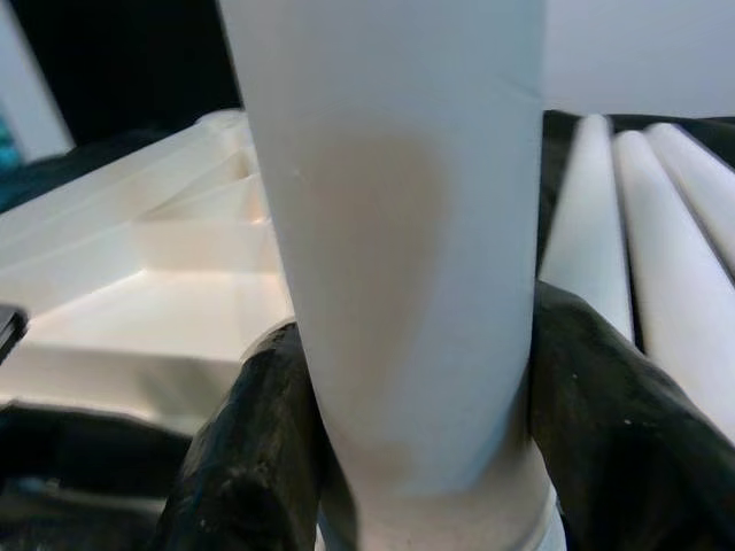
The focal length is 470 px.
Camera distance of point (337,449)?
2.8 inches
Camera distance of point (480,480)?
2.8 inches
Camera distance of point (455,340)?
2.4 inches
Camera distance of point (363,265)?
2.3 inches
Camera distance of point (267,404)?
2.4 inches
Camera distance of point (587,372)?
2.4 inches
